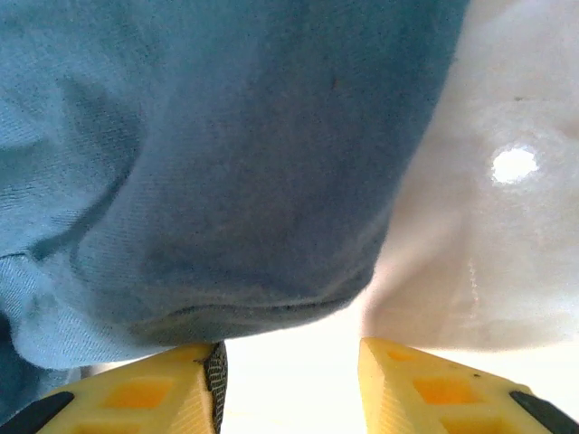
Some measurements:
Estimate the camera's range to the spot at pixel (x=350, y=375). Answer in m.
Estimated at 0.107 metres.
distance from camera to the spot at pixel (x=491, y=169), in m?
I'd say 0.067 metres.
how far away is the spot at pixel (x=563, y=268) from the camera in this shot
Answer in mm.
It's 74 millimetres away.
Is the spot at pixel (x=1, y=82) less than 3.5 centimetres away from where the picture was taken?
No.
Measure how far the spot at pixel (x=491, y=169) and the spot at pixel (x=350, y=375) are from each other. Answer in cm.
7.2 centimetres or so.
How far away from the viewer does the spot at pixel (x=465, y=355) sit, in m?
Looks like 0.093 metres.
